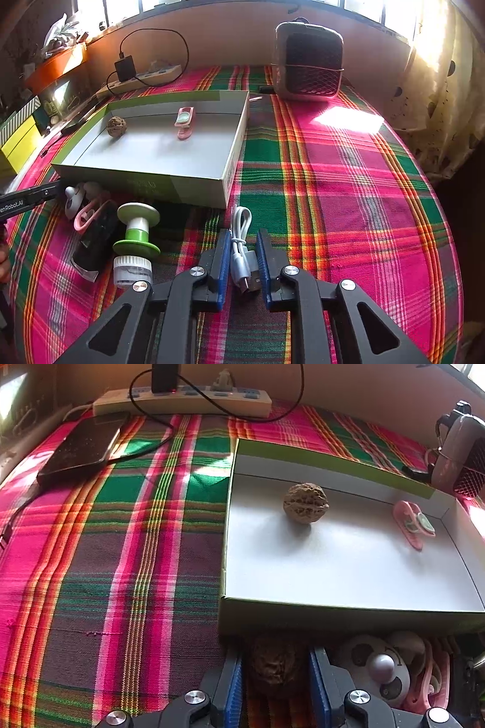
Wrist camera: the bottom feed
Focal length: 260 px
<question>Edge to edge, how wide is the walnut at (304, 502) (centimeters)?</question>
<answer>3.1</answer>
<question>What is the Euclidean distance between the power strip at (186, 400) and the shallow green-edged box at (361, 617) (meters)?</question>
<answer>0.337</answer>
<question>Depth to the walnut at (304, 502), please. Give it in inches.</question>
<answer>6.9</answer>
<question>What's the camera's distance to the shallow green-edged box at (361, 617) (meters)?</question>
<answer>0.121</answer>
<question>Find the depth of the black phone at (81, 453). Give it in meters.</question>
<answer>0.180</answer>
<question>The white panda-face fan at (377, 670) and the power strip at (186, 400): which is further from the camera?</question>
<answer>power strip</answer>
